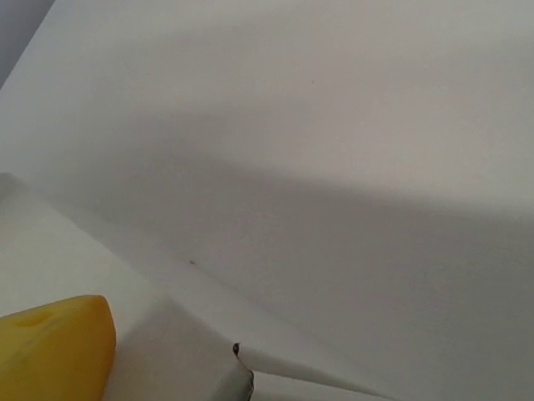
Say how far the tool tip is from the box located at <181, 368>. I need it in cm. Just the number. 3.2
